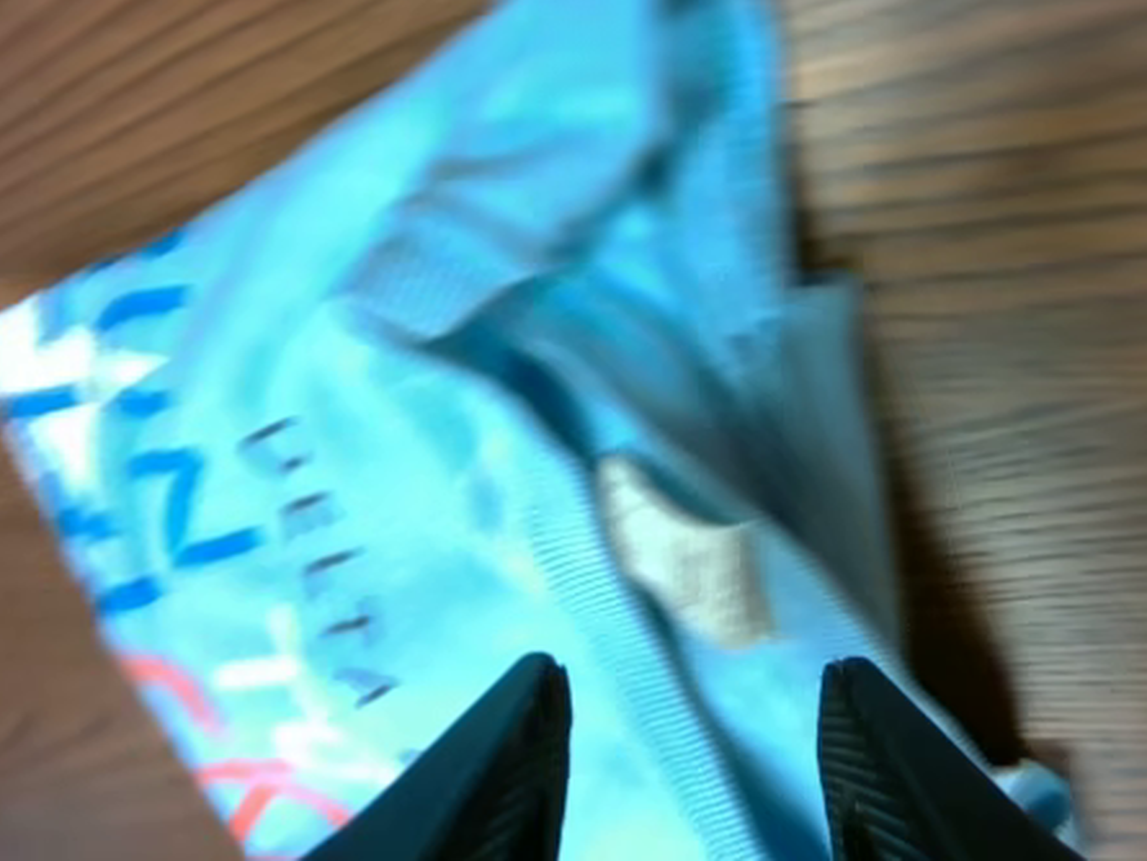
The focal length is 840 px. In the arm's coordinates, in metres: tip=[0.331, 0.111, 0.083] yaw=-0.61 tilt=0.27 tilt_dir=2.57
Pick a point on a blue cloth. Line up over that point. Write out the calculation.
Blue cloth: pixel (470, 424)
Where the gripper would land: (798, 412)
Error right in the picture ≈ -0.066 m
Error up in the picture ≈ -0.007 m
Picture right, in the arm's axes = (cos(yaw), sin(yaw)) = (cos(-0.61), sin(-0.61)) = (0.820, -0.573)
Picture up, in the arm's axes = (-sin(yaw), cos(yaw)) = (0.573, 0.820)
Move = error right × picture right + error up × picture up = -0.066 × (0.820, -0.573) + (-0.007) × (0.573, 0.820) = (-0.058, 0.032) m
Goal = tip + move = (0.331, 0.111) + (-0.058, 0.032) = (0.273, 0.143) m
Length of the move = √((-0.058)² + 0.032²) = 0.066 m
Lined up before the move (within 0.02 m)? 0.066 ≥ 0.02, so no
